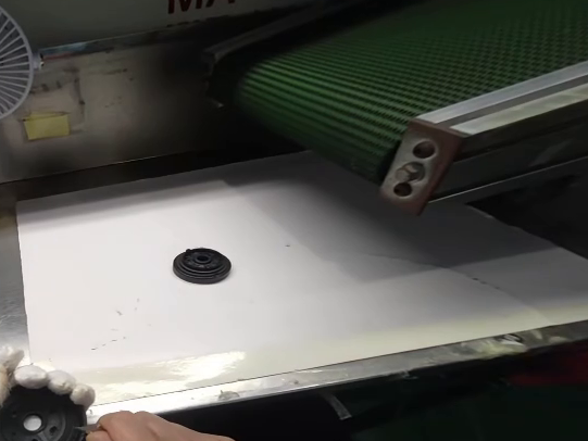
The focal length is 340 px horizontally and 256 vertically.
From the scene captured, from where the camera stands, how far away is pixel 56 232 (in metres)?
0.414

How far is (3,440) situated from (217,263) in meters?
0.307

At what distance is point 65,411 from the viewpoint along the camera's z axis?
16.3 cm

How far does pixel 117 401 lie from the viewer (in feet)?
0.753

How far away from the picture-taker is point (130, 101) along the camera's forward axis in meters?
0.804

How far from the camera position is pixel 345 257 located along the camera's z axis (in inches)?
18.68

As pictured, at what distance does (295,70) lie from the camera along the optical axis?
0.422 metres

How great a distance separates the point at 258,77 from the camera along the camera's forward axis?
444 mm

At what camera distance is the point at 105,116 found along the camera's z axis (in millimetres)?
831

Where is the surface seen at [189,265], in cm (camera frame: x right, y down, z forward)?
(-9.5, 5.8, 38.5)

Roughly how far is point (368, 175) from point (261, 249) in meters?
0.157

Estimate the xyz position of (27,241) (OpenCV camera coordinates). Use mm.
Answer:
(-323, 17, 382)

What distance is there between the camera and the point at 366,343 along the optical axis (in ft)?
1.195

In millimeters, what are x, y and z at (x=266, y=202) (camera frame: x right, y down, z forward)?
(-33, -35, 565)

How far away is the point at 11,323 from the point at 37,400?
154 millimetres
